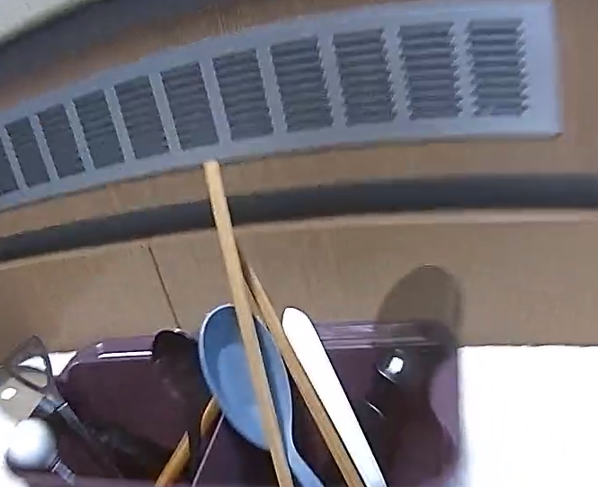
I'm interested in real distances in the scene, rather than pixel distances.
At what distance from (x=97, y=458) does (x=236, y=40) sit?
0.247 metres

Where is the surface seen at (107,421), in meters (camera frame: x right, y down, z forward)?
(-0.100, 0.087, 0.262)

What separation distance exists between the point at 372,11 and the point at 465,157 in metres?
0.102

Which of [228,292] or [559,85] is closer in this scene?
[559,85]

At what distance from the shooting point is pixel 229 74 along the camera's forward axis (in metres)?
0.335

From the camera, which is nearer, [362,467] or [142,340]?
[362,467]

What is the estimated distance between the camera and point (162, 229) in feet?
1.364

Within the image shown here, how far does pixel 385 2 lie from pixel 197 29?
11.4 centimetres

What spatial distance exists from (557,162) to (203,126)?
0.220m

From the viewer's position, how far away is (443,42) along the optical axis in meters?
0.292

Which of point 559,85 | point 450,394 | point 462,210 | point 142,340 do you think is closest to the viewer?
point 450,394

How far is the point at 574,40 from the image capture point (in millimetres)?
268

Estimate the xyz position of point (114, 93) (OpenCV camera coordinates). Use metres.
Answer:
(-0.126, -0.108, 0.360)

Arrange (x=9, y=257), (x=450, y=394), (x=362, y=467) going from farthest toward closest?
(x=9, y=257)
(x=362, y=467)
(x=450, y=394)

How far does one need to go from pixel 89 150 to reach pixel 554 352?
356 mm

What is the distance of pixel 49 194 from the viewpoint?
0.414 m

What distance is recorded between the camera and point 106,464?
9.50 inches

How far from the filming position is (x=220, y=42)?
32.7 centimetres

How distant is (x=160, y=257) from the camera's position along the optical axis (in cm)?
41.9

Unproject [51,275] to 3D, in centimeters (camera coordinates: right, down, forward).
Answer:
(-21.9, 1.9, 45.8)

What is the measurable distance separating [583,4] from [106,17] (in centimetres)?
28.8

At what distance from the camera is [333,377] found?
0.220 metres
